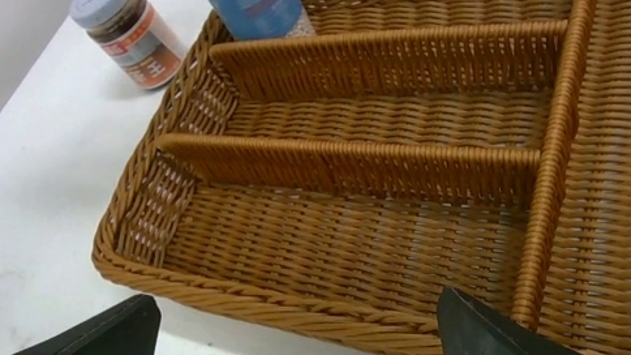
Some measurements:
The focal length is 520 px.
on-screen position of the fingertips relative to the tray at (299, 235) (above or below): below
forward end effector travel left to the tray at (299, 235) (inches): 5
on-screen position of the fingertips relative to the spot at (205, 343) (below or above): above
